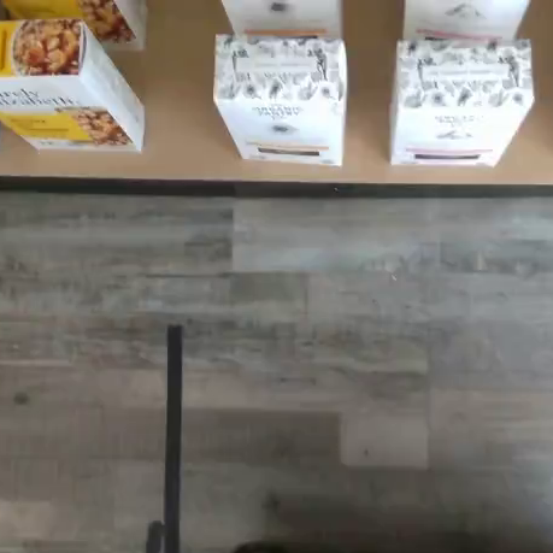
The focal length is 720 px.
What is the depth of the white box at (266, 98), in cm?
68.1
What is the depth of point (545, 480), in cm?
85.4
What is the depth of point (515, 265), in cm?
89.3
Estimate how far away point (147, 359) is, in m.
0.920
